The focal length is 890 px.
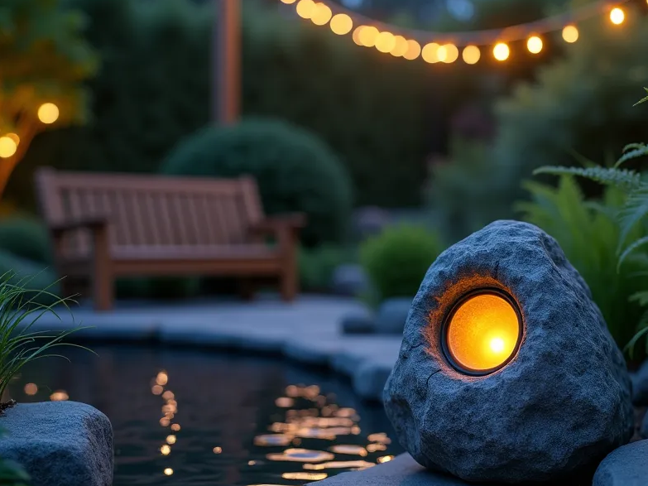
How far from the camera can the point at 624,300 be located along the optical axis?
128 inches

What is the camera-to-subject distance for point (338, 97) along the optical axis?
12.6 m

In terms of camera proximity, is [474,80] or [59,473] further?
[474,80]

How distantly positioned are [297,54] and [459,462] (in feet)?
34.4

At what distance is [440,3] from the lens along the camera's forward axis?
99.7 feet

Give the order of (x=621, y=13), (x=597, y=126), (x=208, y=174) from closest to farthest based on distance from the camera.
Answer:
1. (x=621, y=13)
2. (x=597, y=126)
3. (x=208, y=174)

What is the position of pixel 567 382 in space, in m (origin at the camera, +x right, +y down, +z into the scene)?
(0.57, 0.33, 2.07)

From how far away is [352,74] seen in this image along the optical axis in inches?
498

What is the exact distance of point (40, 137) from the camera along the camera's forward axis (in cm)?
1077

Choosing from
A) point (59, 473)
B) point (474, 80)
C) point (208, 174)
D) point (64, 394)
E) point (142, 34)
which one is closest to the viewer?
point (59, 473)

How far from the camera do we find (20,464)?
1883mm

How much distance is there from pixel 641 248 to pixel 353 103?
9.73 metres

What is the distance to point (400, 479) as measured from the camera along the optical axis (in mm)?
2220

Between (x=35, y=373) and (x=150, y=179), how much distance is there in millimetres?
3511

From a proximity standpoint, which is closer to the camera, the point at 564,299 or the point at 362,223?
the point at 564,299

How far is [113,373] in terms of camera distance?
4.35 meters

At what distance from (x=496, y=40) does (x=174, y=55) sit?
6.16 metres

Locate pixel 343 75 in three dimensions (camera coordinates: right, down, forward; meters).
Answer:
(0.27, -2.36, 12.60)

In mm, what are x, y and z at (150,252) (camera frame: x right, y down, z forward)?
(-1286, 74, 6612)

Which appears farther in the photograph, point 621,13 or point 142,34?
point 142,34

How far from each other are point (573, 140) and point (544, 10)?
6.14 m

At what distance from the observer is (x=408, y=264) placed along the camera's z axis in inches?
216

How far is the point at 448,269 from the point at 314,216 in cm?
669
